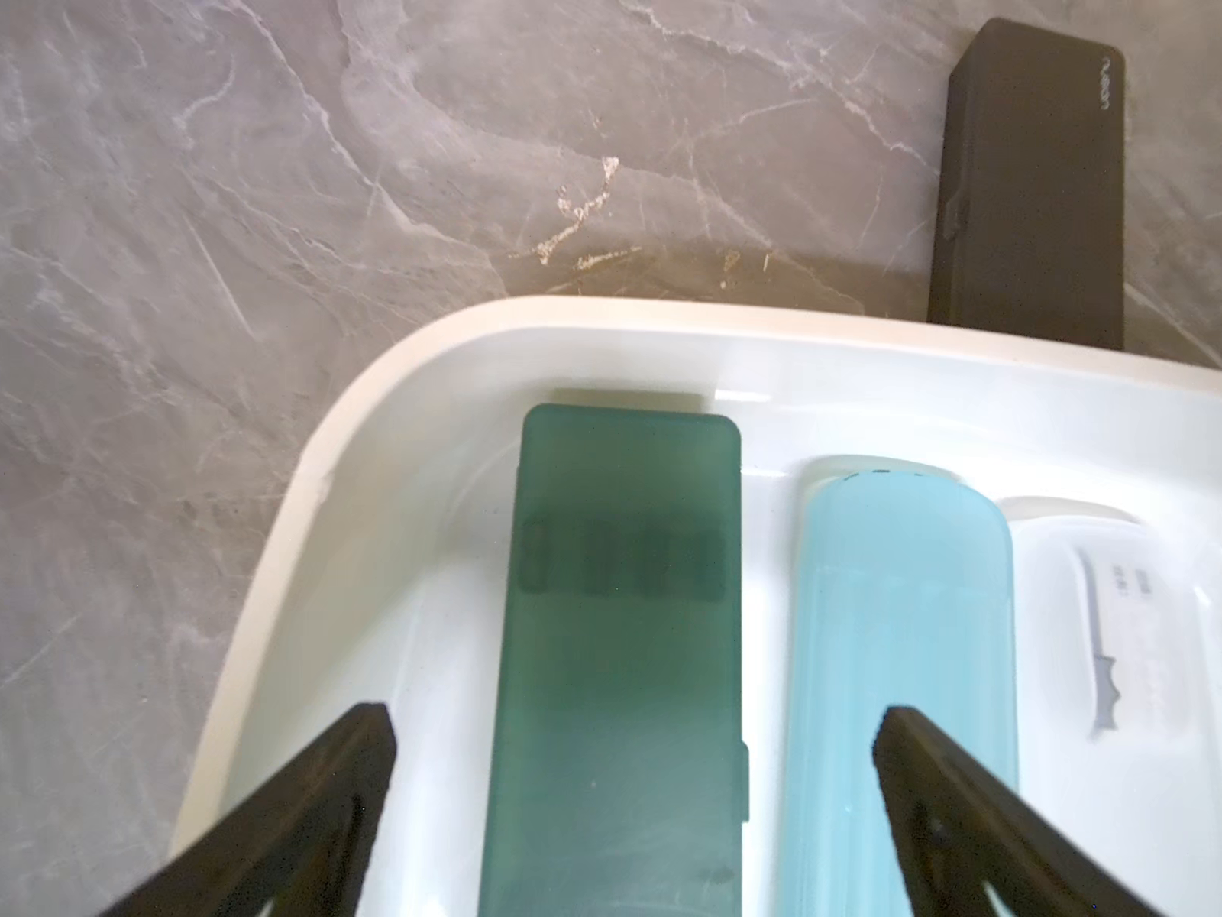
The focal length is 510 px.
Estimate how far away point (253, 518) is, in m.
0.196
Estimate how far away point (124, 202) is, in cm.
21.8
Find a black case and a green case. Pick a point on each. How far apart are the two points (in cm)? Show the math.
Black case: pixel (1030, 202), depth ≈ 22.1 cm
Green case: pixel (618, 778), depth ≈ 13.9 cm
Difference in the image plane ≈ 25.4 cm
Depth difference = 22.1 - 13.9 = 8.2 cm
Total distance = √(difference in the image plane² + depth difference²) = √(25.4² + 8.2²) = 26.7 cm
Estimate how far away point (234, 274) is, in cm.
21.5
